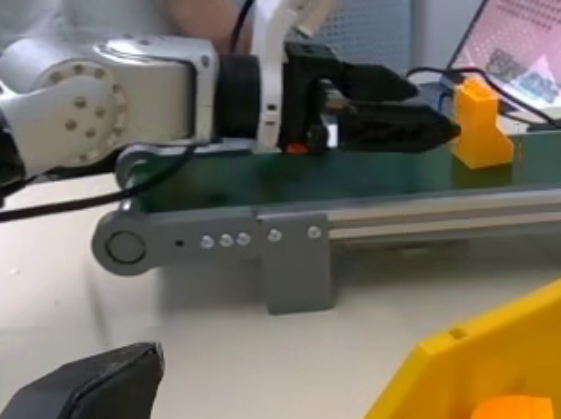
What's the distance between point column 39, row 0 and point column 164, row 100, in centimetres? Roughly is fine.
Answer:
Just about 53 cm.
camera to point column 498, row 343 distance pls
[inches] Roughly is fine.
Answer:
The camera is 12 in from point column 498, row 343.
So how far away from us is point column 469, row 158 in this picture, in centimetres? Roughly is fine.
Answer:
About 45 cm.
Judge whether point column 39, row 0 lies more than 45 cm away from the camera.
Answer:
Yes
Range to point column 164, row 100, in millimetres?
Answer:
It's roughly 401 mm from the lens.
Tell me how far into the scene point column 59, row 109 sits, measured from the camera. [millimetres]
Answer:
It's roughly 374 mm from the lens.
